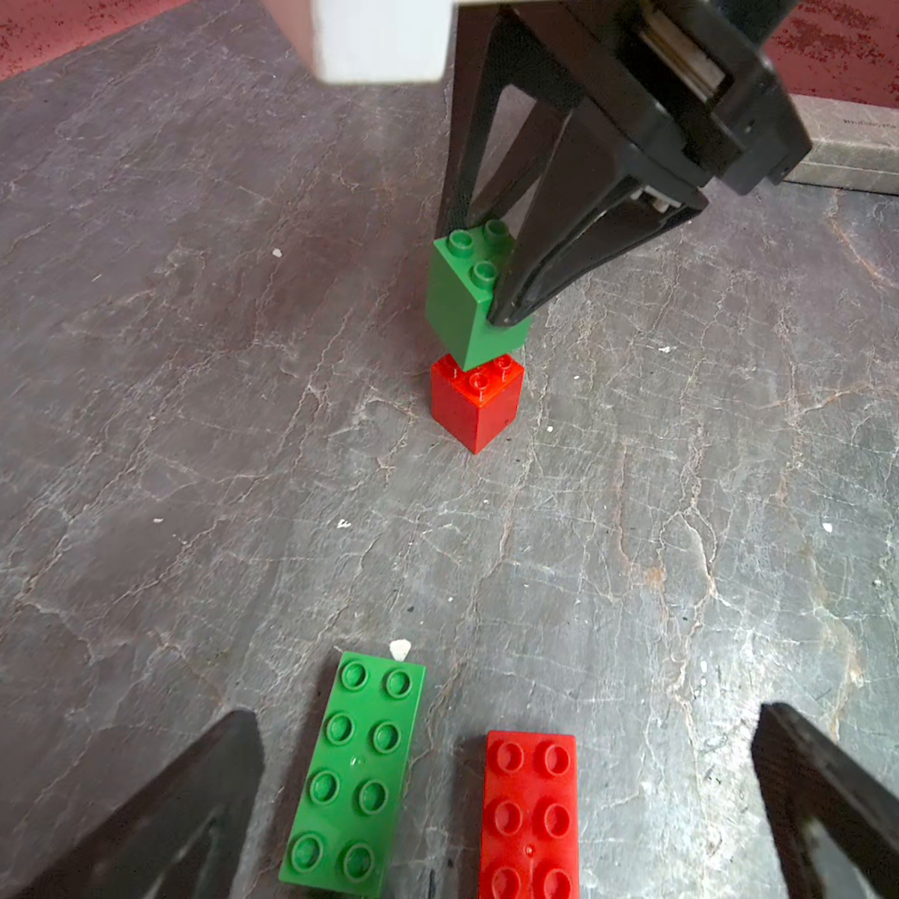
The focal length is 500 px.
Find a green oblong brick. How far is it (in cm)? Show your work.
Position in the image: (354, 778)
Endpoints: (310, 764), (403, 786)
Span in pixels = √((403 - 310)² + (786 - 764)²) = 96 px
True span ≈ 3.2 cm
Depth = focal length · true span / span in pixels = 500 · 3.2 / 96 = 16.7 cm
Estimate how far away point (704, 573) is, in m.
0.237
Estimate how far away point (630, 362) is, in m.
0.300
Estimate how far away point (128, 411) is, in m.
0.249
